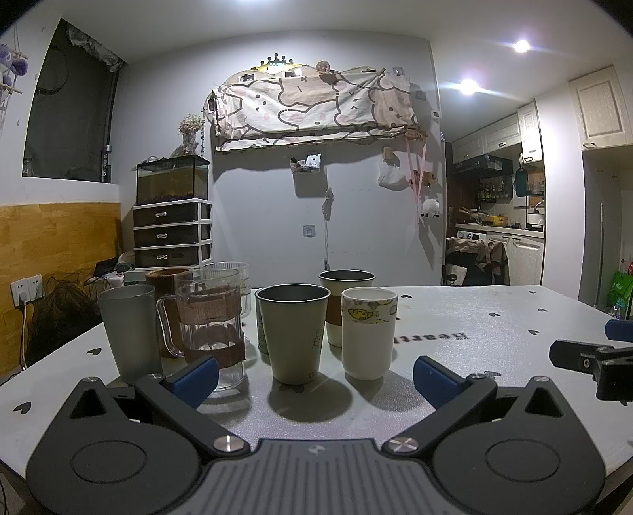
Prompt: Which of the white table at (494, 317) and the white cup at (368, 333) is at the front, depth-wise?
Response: Going with the white cup.

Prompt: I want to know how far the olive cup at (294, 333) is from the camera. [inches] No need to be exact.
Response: 12 inches.

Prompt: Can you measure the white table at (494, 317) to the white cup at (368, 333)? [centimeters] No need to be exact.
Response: Straight line: 38 centimeters.

